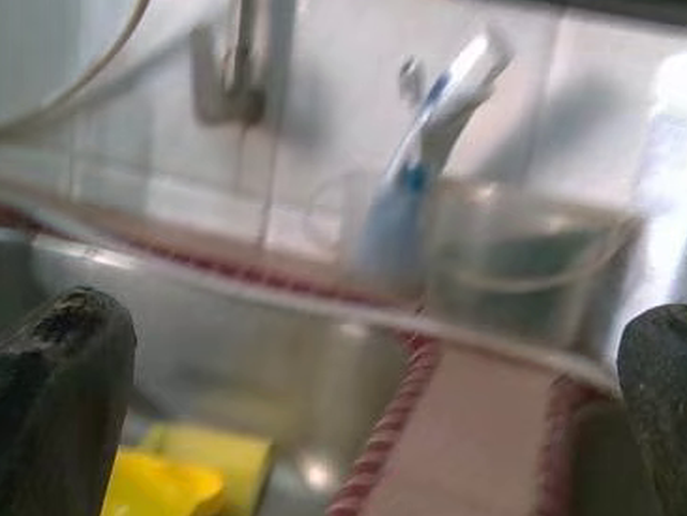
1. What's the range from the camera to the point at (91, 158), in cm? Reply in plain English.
The point at (91, 158) lies at roughly 65.2 cm from the camera.
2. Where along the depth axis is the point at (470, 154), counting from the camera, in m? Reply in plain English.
The point at (470, 154) has a depth from the camera of 0.552 m.
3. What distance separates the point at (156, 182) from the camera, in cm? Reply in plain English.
From the viewpoint of this photo, the point at (156, 182) is 63.7 cm away.
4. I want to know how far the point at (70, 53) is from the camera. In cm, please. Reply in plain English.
The camera is separated from the point at (70, 53) by 63.4 cm.
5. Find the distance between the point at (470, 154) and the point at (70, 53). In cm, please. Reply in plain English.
Taking depth into account, the point at (470, 154) and the point at (70, 53) are 34.7 cm apart.
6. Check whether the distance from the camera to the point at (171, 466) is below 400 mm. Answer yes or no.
no
